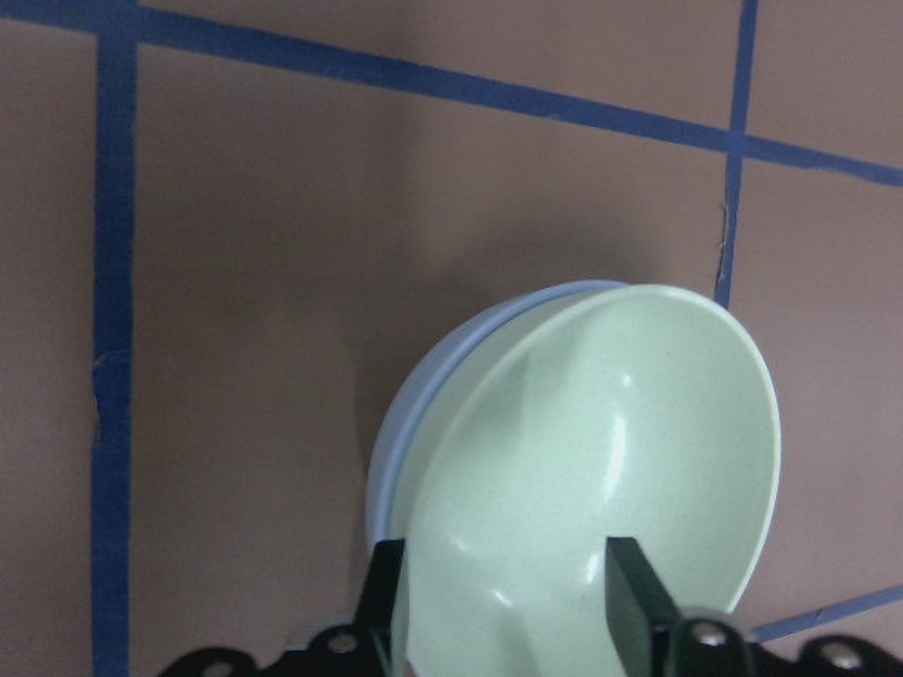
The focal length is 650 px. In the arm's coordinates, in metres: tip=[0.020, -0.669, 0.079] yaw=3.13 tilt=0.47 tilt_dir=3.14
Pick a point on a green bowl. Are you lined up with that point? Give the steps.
Green bowl: pixel (613, 412)
Spot straight below the gripper: (389, 482)
Error right in the image ≈ 0.082 m
Error up in the image ≈ 0.020 m
Image right, in the arm's axes = (cos(yaw), sin(yaw)) = (cos(3.13), sin(3.13)) = (-1.000, 0.012)
Image up, in the arm's axes = (-sin(yaw), cos(yaw)) = (-0.012, -1.000)
Move = error right · image right + error up · image up = 0.082 · (-1.000, 0.012) + 0.020 · (-0.012, -1.000) = (-0.082, -0.019) m
Goal = tip + move = (0.020, -0.669) + (-0.082, -0.019) = (-0.062, -0.688) m
Distance to move = √((-0.082)² + (-0.019)²) = 0.084 m
Lined up (within 0.02 m)? 0.084 ≥ 0.02, so no
